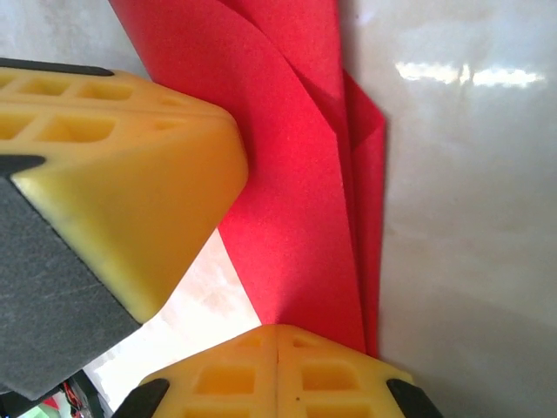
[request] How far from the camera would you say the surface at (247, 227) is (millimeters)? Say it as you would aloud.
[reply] eighty-two millimetres
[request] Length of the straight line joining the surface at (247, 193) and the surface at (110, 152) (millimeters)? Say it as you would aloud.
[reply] thirty-three millimetres
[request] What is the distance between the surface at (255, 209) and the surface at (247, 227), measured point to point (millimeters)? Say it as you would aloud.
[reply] seven millimetres
